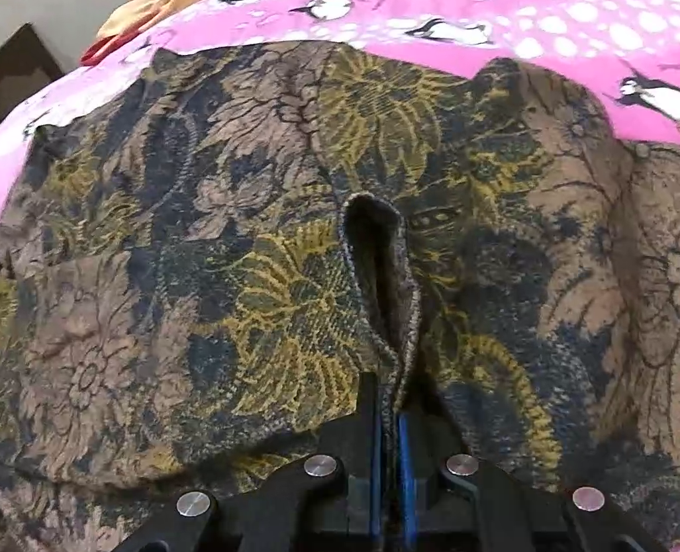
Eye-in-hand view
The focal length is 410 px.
Prompt: From the camera, how far is the spot at 490,5, in centimetres? Just the number.
Response: 21.1

Prompt: From the camera, how far is the spot at 467,433, in centimetres? Just the number.
Response: 10.4

Prompt: From the camera, how far is the spot at 621,114, in centimetres? Just the number.
Response: 13.1

Prompt: From the camera, how far is the spot at 287,517, in centimetres? Just the number.
Response: 6.2

